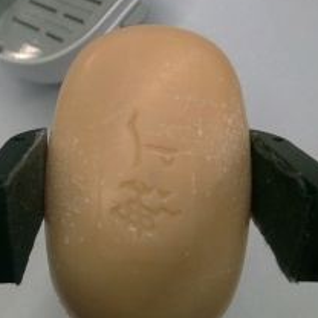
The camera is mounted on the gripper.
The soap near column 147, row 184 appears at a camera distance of 7.6 centimetres.
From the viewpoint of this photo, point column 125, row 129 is 7.8 centimetres away.
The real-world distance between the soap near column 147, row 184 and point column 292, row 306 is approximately 15.8 centimetres.
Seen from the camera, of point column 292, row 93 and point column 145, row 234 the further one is point column 292, row 93.
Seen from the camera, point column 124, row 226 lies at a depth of 7.5 centimetres.
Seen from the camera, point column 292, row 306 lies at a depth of 19.1 centimetres.
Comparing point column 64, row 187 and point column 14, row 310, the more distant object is point column 14, row 310.
